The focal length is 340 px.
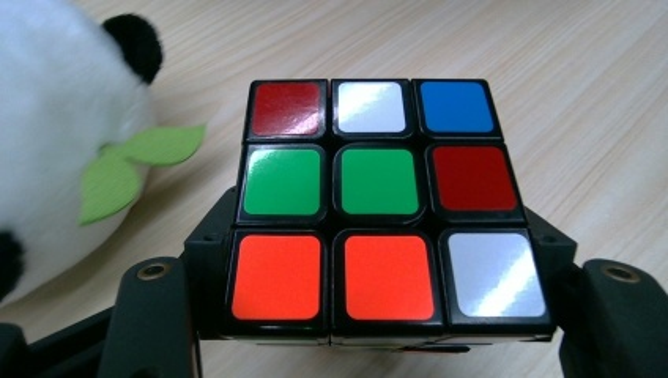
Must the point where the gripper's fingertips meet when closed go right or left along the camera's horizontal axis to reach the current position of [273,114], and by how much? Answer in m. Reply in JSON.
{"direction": "left", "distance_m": 0.024}

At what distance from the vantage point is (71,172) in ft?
0.350

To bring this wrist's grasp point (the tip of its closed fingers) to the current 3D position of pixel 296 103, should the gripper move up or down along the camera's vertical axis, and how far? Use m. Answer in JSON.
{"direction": "up", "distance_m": 0.026}

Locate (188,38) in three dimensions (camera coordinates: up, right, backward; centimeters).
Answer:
(9.7, -9.3, -22.0)

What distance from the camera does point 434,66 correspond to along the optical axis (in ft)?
0.645

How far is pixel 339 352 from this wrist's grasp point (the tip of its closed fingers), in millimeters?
58

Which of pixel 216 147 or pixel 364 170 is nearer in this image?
pixel 364 170

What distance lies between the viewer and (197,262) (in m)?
0.071

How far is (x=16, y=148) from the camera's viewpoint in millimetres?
95

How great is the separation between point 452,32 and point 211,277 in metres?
0.207

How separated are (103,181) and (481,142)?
0.112 meters

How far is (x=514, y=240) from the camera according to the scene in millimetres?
63

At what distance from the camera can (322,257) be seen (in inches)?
2.45

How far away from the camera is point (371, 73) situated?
196mm

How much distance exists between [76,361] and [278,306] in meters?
0.039

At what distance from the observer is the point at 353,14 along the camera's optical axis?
0.223 m

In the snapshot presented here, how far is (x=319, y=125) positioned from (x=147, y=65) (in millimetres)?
105

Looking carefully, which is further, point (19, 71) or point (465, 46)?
point (465, 46)

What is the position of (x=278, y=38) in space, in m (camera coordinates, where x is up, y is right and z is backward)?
(0.095, -0.034, -0.215)

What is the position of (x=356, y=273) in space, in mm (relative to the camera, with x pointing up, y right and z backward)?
(-15, 4, -60)

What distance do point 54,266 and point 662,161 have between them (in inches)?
9.98

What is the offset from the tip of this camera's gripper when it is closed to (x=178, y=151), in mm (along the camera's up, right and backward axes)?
(20, -68, -16)

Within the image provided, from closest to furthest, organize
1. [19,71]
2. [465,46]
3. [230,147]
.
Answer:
[19,71] → [230,147] → [465,46]

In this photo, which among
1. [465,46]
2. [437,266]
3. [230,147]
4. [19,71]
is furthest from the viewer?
[465,46]

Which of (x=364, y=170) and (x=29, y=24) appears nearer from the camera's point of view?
(x=364, y=170)

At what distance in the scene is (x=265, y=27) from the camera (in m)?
0.221
